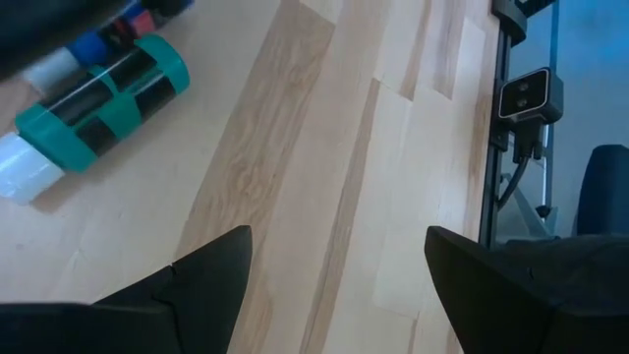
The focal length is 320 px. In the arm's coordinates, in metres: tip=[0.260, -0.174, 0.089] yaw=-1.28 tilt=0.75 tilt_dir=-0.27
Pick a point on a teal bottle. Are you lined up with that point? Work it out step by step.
Teal bottle: pixel (93, 93)
Going straight down, the gripper lands at: (261, 250)
Offset right in the picture ≈ -0.093 m
Offset up in the picture ≈ 0.067 m
Picture right, in the arm's axes = (cos(yaw), sin(yaw)) = (cos(-1.28), sin(-1.28)) = (0.287, -0.958)
Picture up, in the arm's axes = (-sin(yaw), cos(yaw)) = (0.958, 0.287)
Move = offset right * picture right + offset up * picture up = -0.093 * (0.287, -0.958) + 0.067 * (0.958, 0.287) = (0.037, 0.108) m
Target = tip + move = (0.260, -0.174) + (0.037, 0.108) = (0.297, -0.066) m
Distance to move = sqrt(0.037^2 + 0.108^2) = 0.114 m
Lined up (within 0.02 m)? 0.114 >= 0.02, so no
